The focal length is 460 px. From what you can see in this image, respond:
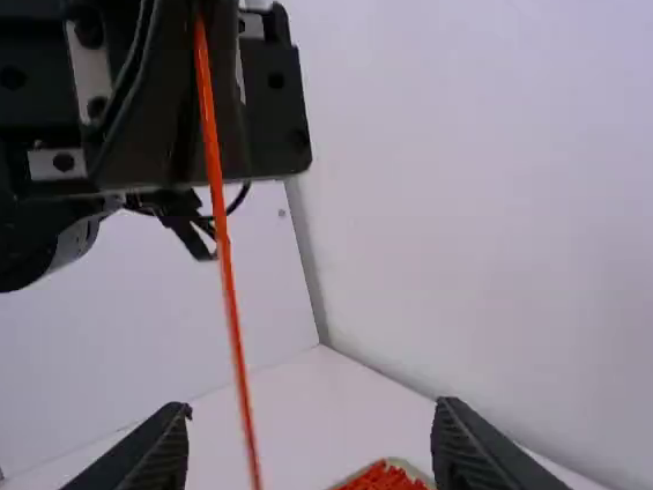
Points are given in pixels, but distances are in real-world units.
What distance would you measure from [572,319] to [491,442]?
49.9cm

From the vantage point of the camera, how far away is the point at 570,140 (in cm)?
46.0

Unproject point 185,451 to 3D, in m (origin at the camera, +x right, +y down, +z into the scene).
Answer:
(-0.029, 0.042, 0.090)

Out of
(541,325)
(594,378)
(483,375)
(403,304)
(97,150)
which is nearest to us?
(97,150)

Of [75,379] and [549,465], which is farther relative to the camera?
[75,379]

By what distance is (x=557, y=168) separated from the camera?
0.48m

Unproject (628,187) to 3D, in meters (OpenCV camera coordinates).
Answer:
(0.278, -0.053, 0.425)

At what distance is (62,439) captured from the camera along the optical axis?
29.48 inches

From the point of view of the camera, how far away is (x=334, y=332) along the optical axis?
3.226 ft

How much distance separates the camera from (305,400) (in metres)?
0.78

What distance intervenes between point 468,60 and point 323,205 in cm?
42.2

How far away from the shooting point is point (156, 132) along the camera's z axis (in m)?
0.12

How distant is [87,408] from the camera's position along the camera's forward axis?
0.77 meters

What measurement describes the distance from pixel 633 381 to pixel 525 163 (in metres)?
0.25

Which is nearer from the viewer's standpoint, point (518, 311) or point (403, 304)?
point (518, 311)

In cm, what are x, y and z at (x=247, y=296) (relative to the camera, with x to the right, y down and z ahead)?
(-15.9, 10.4, 91.0)

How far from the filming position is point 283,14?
173 mm

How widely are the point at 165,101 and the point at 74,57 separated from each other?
43 mm

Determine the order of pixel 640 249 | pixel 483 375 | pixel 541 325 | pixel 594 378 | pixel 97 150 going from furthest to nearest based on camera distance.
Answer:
1. pixel 483 375
2. pixel 541 325
3. pixel 594 378
4. pixel 640 249
5. pixel 97 150

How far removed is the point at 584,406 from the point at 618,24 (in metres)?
0.39

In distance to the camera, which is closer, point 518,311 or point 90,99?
point 90,99

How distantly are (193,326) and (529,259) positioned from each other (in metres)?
0.60

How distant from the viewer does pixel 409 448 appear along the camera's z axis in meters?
0.61
